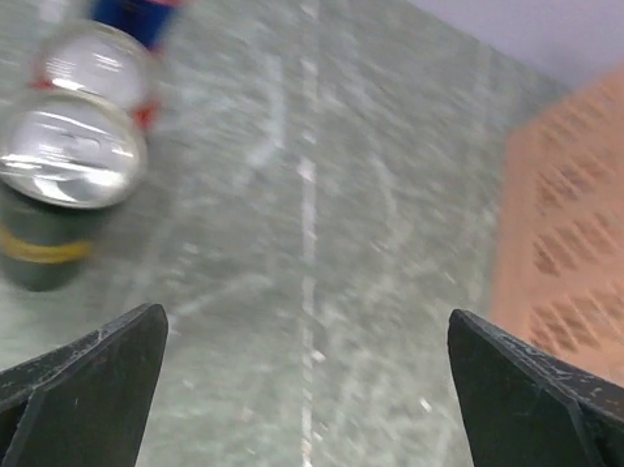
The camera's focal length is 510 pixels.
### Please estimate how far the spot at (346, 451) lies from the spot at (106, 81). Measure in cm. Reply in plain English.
30.2 cm

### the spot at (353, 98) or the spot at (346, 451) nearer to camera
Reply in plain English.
The spot at (346, 451) is closer.

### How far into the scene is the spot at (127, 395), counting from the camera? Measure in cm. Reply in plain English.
Around 11.8 cm.

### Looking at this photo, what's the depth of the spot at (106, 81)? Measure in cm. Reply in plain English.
It's roughly 26.0 cm from the lens.

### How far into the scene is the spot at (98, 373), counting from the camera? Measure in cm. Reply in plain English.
About 10.2 cm.

